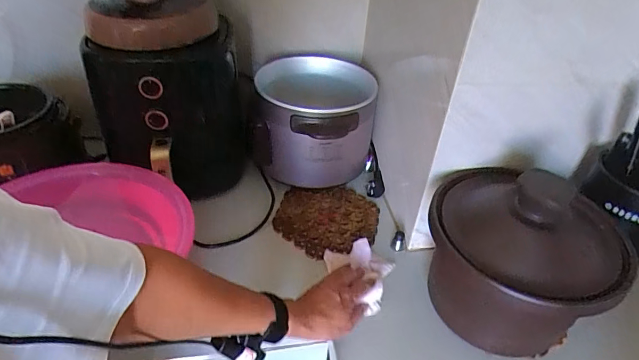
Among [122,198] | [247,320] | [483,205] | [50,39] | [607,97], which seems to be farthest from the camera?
[50,39]

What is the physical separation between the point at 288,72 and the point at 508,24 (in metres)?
0.501

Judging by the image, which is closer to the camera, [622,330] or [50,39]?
[622,330]

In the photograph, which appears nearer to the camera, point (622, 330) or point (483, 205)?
point (483, 205)

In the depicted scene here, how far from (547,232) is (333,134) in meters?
0.372

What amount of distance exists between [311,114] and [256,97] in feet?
0.479

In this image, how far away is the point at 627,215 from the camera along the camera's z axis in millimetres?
585

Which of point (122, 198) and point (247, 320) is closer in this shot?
point (247, 320)

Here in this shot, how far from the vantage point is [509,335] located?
0.569m

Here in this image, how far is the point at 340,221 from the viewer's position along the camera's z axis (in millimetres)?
815

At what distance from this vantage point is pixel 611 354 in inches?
29.69

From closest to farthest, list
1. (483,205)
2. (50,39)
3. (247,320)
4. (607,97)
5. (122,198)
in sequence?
(247,320) < (483,205) < (607,97) < (122,198) < (50,39)

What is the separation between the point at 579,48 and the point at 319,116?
0.396 meters

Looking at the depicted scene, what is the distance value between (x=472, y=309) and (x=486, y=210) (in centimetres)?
14.3

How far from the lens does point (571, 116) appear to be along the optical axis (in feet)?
2.041

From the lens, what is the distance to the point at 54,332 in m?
0.287

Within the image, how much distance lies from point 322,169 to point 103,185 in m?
0.400

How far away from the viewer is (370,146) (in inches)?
35.68

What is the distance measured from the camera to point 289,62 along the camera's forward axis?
88.5cm

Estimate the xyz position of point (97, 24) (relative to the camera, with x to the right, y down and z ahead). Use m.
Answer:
(-0.376, -0.263, 0.706)

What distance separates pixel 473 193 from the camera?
59.8 cm

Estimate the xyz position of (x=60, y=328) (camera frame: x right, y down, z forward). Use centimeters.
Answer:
(-18.1, 10.4, 29.2)

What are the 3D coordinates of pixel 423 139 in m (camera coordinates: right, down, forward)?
(0.198, -0.078, 0.795)
